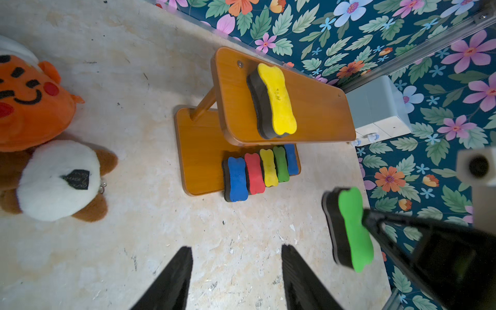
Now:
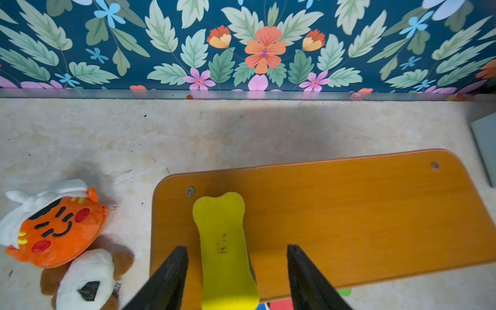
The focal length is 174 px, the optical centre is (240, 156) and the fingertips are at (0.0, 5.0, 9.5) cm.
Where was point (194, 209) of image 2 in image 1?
[259, 68]
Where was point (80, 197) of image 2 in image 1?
[35, 67]
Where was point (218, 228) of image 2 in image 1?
[274, 84]
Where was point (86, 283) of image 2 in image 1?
[73, 170]
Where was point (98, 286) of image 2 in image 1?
[88, 176]
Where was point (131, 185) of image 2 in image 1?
[99, 80]
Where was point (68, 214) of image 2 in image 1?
[31, 80]
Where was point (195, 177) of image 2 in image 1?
[241, 55]
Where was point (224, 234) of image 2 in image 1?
[277, 89]
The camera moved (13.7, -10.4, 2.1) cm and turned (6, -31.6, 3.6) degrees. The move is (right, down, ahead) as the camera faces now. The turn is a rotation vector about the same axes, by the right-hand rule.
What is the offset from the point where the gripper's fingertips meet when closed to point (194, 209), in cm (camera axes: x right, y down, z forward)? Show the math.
In image 1: (259, 68)
Lens distortion: small
Corrected for the turn = (259, 68) rotated by (-6, 31.6, -3.6) degrees = (364, 68)
Parallax in x = 364 − 194 = 170 px
Pixels from centre = 364 − 240 = 124 px
Depth = (focal length × move right − pixels from centre × move ahead) / parallax = (174 × 13.7 − 124 × 2.1) / 170 = (2383.8 − 260.4) / 170 = 2123.4 / 170 = 12.5 cm
Right of the camera ≈ -3.3 cm
Down from the camera ≈ 3.6 cm
Offset = (right, down, depth) − fingertips = (-3.3, 3.6, 12.5) − (0.0, 5.0, 9.5) = (-3.3, -1.4, 3.0) cm
Between the fingers? no
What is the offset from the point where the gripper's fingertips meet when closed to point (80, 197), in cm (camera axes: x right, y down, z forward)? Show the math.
In image 1: (35, 67)
Lens distortion: small
Corrected for the turn = (35, 67) rotated by (-6, 31.6, -3.6) degrees = (184, 119)
Parallax in x = 184 − 80 = 104 px
Pixels from centre = 184 − 240 = -56 px
Depth = (focal length × move right − pixels from centre × move ahead) / parallax = (174 × 13.7 − (-56) × 2.1) / 104 = (2383.8 − (-117.6)) / 104 = 2501.4 / 104 = 24.1 cm
Right of the camera ≈ -22.3 cm
Down from the camera ≈ 5.3 cm
Offset = (right, down, depth) − fingertips = (-22.3, 5.3, 24.1) − (0.0, 5.0, 9.5) = (-22.3, 0.3, 14.6) cm
Between the fingers? no
